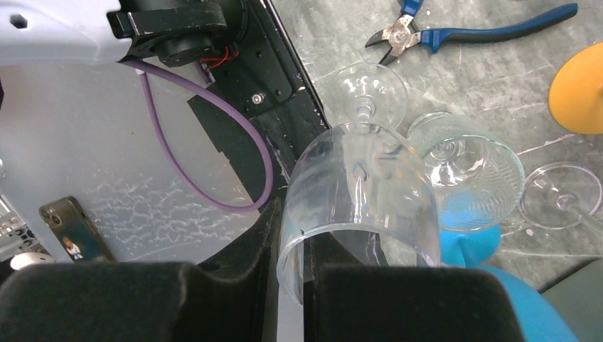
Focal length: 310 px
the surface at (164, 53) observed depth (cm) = 19.0
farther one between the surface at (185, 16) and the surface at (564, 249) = surface at (564, 249)
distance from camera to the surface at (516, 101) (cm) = 26.8
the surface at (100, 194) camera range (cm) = 41.8
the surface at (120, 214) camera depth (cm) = 42.4
